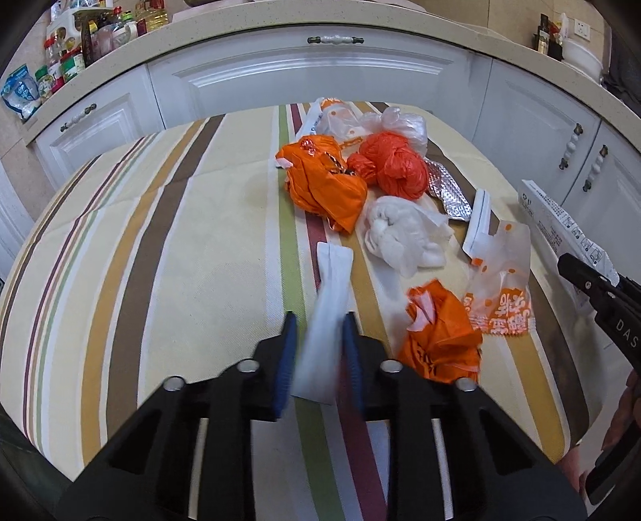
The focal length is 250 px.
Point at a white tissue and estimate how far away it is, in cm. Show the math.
Position in the image: (406, 234)
Endpoints: (408, 200), (408, 277)
Span in pixels = 277 - 200 = 77 px
Actual span ≈ 4.4 cm
Depth = focal length × actual span / span in pixels = 250 × 4.4 / 77 = 14.3 cm
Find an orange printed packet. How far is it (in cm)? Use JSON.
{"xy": [497, 303], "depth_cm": 11.7}
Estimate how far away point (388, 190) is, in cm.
17.9
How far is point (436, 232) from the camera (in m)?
0.13
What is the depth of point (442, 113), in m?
0.56
